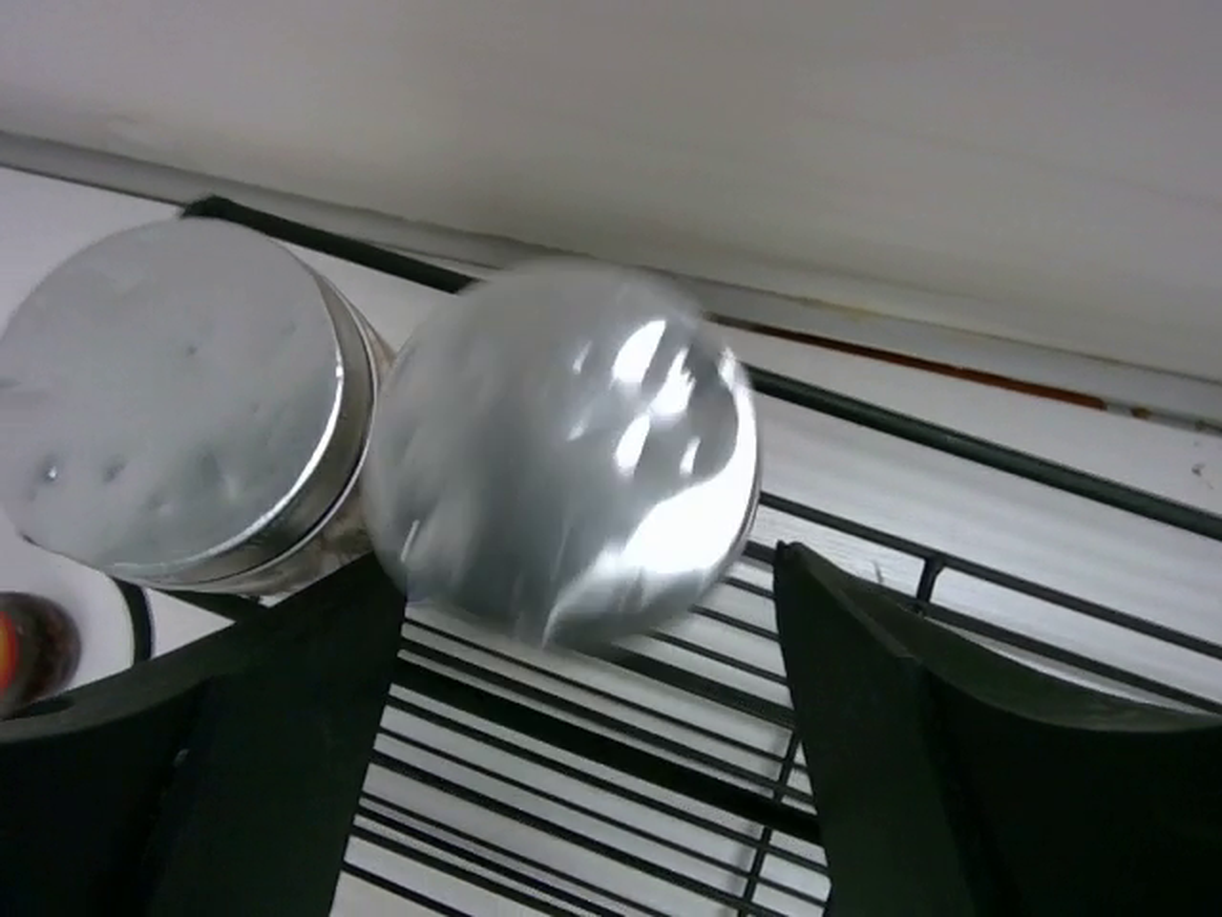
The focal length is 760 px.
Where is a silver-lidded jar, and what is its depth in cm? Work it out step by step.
Position in the image: (188, 377)
Edge pixels: (166, 588), (211, 220)
Size in the image = sqrt((211 - 166)^2 + (588 - 220)^2) = 371 px
True size: about 5.8 cm
Depth = focal length * true size / size in the image = 760 * 5.8 / 371 = 11.9 cm
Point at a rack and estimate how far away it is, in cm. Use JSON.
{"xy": [631, 782], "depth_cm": 36.5}
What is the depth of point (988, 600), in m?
0.377
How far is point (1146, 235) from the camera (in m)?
0.308
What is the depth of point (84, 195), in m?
0.452
